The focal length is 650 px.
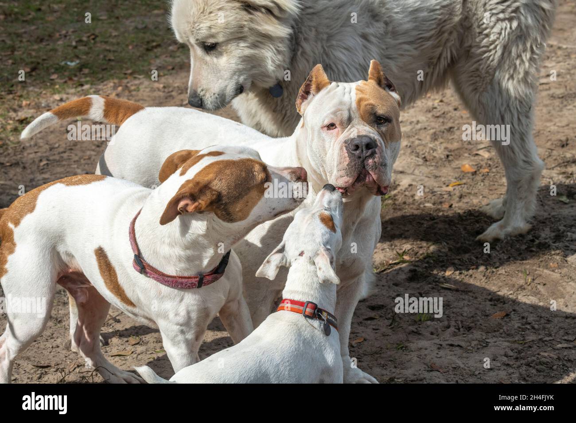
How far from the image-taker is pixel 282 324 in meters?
3.17

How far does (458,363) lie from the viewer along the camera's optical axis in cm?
412

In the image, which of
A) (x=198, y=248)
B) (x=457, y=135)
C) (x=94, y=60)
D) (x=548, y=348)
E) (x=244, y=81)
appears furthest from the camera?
(x=94, y=60)

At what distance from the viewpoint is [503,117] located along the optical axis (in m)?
5.52

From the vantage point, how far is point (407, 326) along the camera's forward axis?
465 centimetres

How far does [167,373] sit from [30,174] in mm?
3388

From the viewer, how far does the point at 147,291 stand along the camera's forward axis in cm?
340

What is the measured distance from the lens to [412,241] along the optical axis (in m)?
5.68

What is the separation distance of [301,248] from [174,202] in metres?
0.65

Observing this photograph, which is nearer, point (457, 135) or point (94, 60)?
point (457, 135)

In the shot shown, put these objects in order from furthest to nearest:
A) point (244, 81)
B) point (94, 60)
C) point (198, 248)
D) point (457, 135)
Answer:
point (94, 60), point (457, 135), point (244, 81), point (198, 248)

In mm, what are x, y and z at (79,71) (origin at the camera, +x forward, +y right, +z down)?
(9383, -3016, -2025)

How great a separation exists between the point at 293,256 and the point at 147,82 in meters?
6.36

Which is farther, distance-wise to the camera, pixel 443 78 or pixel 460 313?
pixel 443 78

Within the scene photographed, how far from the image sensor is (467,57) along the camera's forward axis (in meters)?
5.48

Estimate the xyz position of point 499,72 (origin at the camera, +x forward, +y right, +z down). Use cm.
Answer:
(541, 176, -116)

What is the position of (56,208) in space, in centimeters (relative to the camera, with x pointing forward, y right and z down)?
(366, -130, -2)

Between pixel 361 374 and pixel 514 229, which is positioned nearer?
pixel 361 374

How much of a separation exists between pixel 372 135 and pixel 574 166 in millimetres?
3928

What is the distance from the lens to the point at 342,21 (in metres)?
5.10

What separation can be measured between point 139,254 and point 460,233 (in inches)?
131

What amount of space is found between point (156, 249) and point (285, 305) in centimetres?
74

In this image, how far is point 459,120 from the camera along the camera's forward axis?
758 cm
